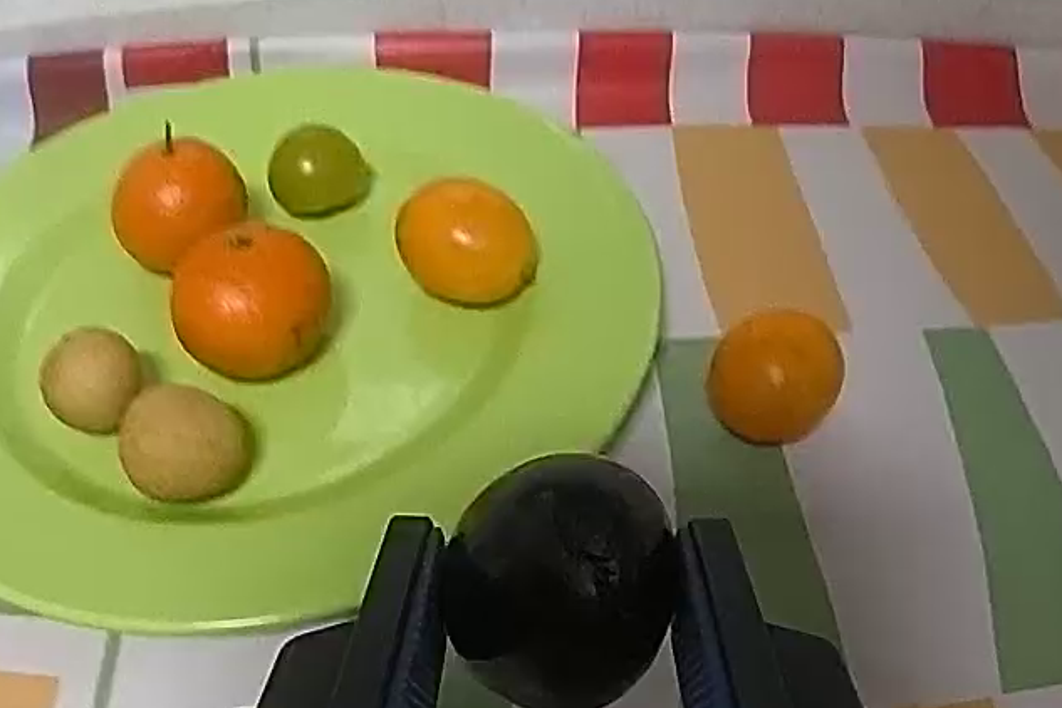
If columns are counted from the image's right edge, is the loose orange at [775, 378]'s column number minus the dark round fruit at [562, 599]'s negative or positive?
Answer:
negative
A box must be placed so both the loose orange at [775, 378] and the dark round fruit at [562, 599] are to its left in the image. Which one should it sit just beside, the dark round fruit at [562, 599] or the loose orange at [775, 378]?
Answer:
the loose orange
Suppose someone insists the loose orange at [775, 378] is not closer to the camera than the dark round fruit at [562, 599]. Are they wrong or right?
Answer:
right
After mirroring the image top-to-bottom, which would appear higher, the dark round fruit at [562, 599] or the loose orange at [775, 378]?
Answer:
the dark round fruit
